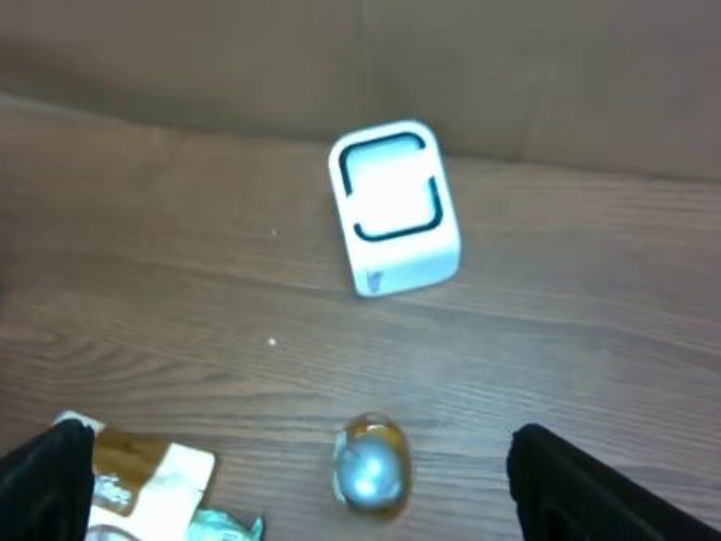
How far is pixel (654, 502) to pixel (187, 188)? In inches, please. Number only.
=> 19.7
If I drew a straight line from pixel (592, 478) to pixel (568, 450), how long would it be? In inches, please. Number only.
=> 0.3
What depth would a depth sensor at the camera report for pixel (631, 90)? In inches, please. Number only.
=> 15.2
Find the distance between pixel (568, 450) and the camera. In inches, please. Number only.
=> 3.2
